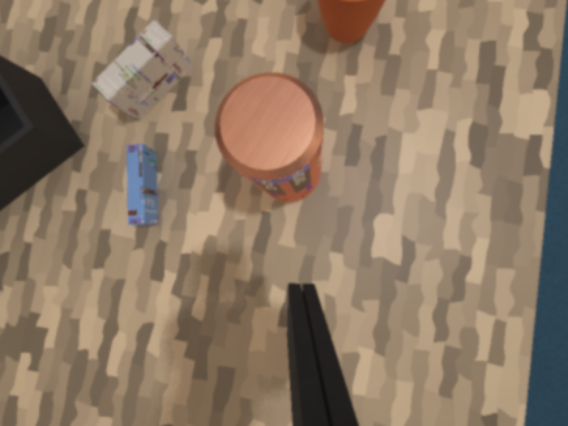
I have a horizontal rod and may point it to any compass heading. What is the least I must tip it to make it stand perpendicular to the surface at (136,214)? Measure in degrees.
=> 89
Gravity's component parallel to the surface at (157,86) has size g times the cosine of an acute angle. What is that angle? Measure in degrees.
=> 0
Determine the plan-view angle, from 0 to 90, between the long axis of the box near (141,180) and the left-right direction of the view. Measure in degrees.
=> 86
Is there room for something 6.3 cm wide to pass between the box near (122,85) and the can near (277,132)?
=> Yep.
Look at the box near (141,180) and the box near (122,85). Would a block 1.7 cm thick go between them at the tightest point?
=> Yep.
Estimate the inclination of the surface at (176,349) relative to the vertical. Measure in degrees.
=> 90
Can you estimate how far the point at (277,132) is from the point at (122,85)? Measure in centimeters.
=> 17.1
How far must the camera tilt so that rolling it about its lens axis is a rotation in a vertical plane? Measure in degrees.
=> 84
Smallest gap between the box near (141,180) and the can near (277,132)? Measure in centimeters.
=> 9.2
